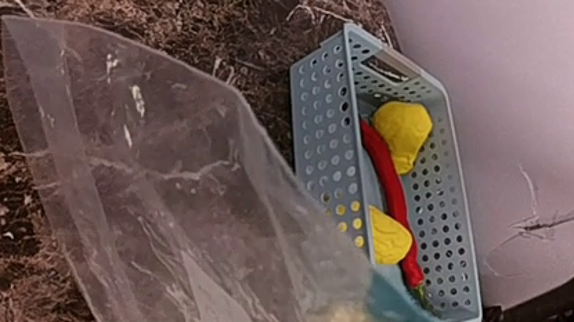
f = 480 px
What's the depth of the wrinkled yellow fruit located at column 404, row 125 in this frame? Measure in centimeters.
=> 53.8 centimeters
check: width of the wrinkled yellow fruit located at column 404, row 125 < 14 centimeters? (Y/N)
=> Y
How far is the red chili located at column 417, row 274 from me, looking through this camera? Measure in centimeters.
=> 52.4 centimeters
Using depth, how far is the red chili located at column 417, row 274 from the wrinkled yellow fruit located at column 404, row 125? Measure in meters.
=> 0.171 meters
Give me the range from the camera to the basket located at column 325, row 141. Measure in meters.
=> 0.423 meters
